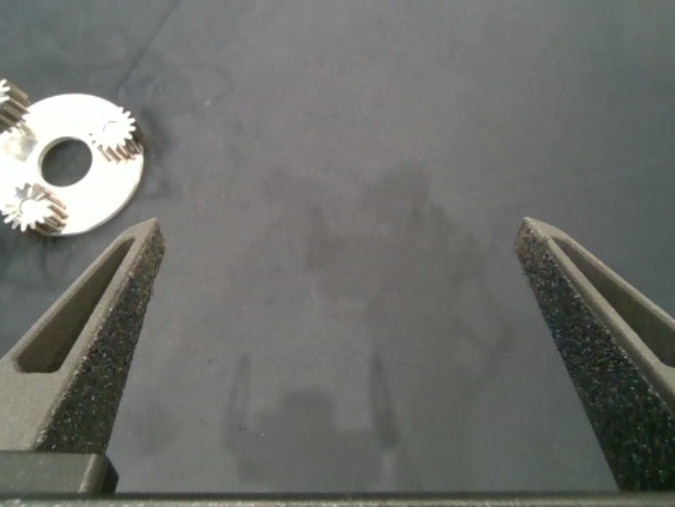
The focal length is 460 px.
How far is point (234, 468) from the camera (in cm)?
34.9
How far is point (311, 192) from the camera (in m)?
0.411
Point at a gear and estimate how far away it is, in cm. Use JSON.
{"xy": [35, 210], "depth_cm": 40.0}
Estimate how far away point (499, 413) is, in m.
0.358
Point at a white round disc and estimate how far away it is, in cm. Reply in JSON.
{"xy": [71, 114], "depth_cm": 42.9}
